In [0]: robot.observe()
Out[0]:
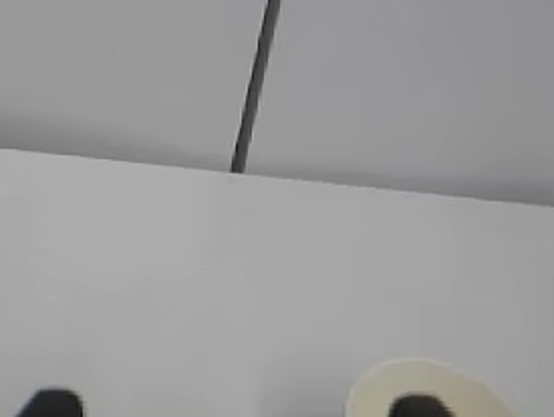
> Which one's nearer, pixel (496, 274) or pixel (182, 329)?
pixel (182, 329)
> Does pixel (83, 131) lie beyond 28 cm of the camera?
Yes
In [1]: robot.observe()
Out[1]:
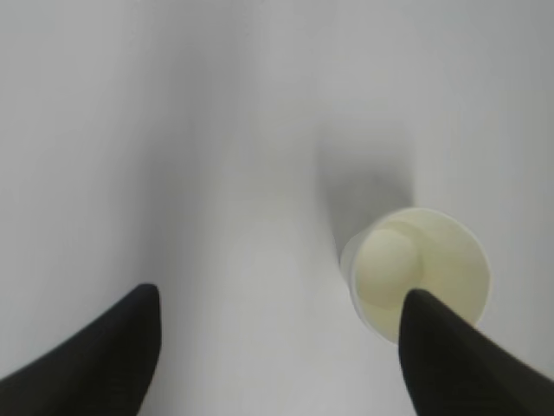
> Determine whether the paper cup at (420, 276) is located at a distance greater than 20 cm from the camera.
Yes
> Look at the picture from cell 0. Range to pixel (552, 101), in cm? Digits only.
61.6
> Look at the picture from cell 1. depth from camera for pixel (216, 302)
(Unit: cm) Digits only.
30.8
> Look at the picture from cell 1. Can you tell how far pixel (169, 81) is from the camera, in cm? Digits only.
32.8
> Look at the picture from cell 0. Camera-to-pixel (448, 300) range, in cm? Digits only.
54.6
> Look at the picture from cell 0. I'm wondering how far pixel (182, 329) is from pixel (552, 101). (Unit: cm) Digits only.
28.1
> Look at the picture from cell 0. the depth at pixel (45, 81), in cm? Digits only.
56.6
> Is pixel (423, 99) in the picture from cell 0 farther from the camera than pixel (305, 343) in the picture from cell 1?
Yes
